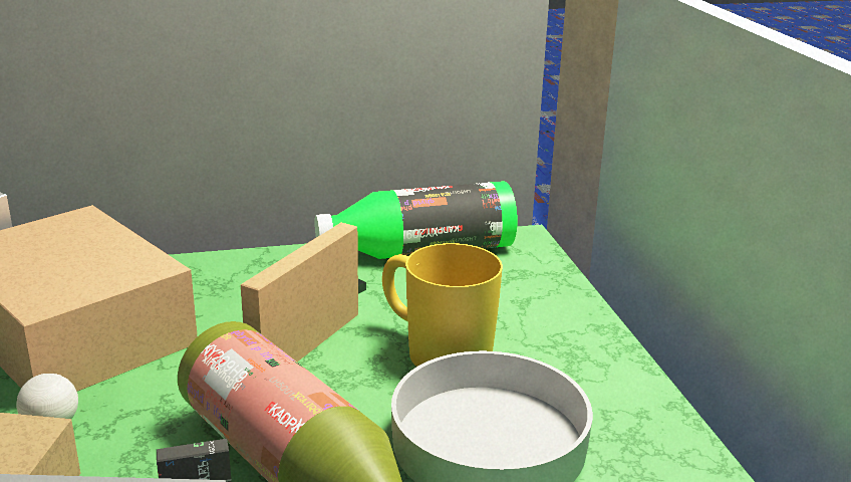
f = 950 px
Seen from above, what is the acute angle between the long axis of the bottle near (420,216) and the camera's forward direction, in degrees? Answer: 75
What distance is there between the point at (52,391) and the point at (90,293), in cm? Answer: 8.5
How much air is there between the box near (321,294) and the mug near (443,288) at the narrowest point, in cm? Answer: 2.7
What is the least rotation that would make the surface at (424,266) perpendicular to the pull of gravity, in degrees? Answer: 88
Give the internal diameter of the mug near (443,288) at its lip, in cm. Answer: 7.1
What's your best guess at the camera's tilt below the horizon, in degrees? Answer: 25
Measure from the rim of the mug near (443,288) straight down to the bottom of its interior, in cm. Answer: 7.9
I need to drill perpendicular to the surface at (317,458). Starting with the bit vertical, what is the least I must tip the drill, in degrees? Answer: 47
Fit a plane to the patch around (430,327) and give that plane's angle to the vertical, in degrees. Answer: 3
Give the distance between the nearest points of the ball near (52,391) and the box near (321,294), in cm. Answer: 12.0
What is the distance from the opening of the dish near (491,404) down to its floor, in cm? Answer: 2.9
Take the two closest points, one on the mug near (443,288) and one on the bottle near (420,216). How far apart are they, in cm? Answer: 9.9
